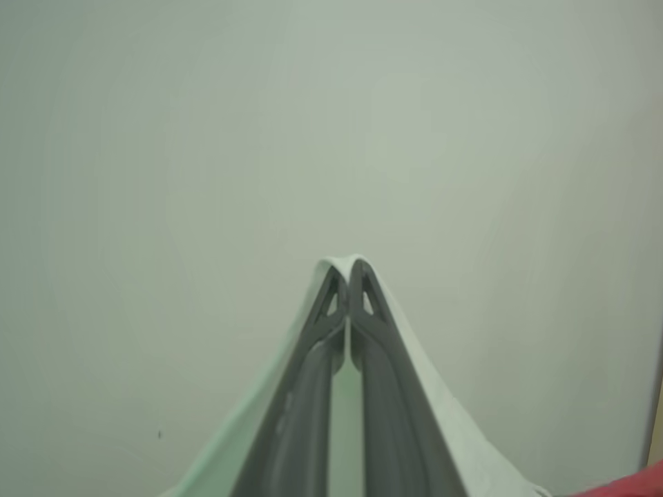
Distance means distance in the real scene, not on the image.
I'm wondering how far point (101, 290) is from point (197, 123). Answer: ~25.2cm
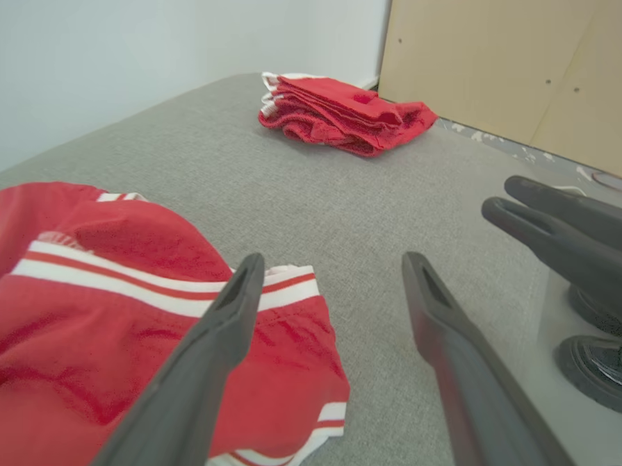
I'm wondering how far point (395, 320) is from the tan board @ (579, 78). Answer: ~111.4cm
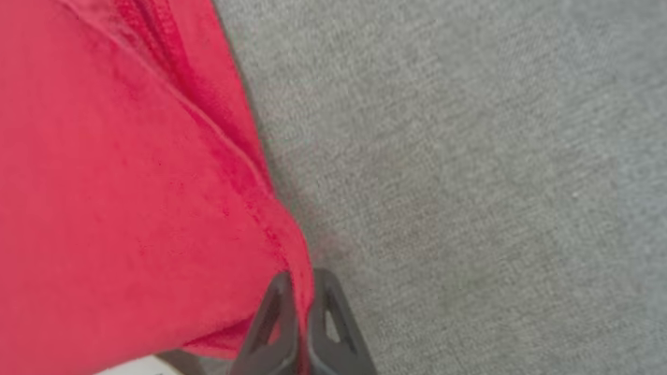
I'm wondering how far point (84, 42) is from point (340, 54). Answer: ~7.7cm
